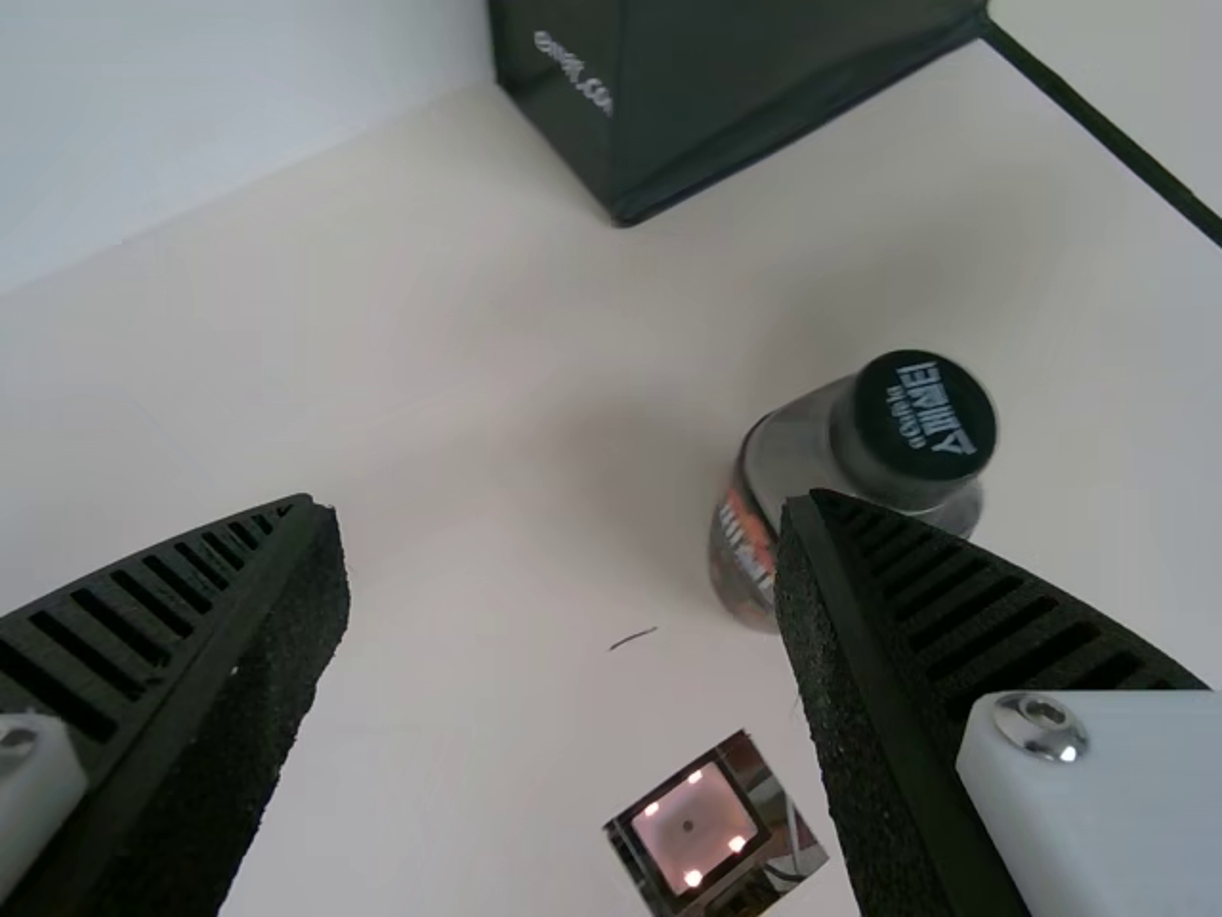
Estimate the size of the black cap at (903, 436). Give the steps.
Physical span: about 4.1 cm
Edges: (854, 479), (970, 378)
Span in the image = sqrt((970 - 854)^2 + (479 - 378)^2) = 154 px
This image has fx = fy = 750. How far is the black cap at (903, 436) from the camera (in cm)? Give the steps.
Distance = focal length * physical span / span in the image = 750 * 4.1 / 154 = 20.0 cm
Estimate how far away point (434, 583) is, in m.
0.331
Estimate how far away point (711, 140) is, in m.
0.393
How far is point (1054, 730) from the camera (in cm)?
6.6
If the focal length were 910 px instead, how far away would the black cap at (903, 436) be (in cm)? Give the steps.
Distance = focal length * physical span / span in the image = 910 * 4.1 / 154 = 24.2 cm
